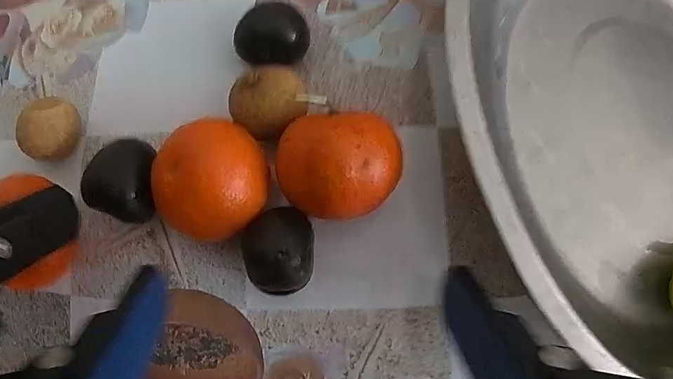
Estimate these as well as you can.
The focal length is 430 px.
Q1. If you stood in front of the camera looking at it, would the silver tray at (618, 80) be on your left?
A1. yes

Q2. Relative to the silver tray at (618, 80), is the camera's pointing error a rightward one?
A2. no

